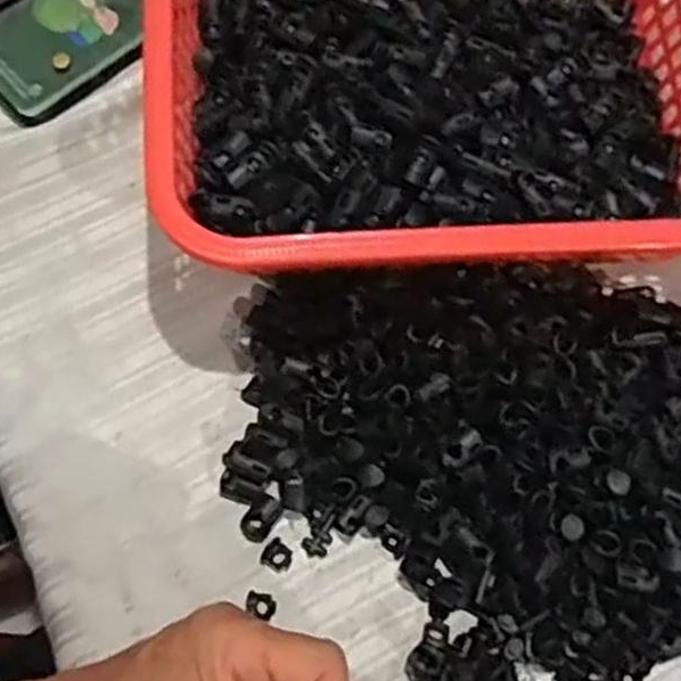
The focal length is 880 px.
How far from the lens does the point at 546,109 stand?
471mm

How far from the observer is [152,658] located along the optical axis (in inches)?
11.66

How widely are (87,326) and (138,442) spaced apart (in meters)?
0.066

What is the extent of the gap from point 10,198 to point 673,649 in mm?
391

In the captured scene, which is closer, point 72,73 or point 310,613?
point 310,613

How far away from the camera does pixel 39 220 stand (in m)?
0.463

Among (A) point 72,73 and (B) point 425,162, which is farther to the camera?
(A) point 72,73

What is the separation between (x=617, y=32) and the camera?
512 mm

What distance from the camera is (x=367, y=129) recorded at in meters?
0.430

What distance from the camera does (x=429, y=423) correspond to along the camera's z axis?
1.361 feet

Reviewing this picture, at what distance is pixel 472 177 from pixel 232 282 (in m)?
0.129

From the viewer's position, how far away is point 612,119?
1.566 ft

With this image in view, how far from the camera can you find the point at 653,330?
439 mm

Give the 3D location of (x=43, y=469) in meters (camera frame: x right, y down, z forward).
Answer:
(-0.145, 0.063, 0.413)

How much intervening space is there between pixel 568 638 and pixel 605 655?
0.017 metres

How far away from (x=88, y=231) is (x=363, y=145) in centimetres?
15.3

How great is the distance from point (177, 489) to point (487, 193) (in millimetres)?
205

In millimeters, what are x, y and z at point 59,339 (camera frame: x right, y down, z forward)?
(-143, 0, 436)

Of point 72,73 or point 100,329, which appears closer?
point 100,329

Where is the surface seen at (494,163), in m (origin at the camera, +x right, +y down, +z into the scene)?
(0.073, -0.085, 0.446)

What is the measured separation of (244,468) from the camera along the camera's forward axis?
40.3 centimetres
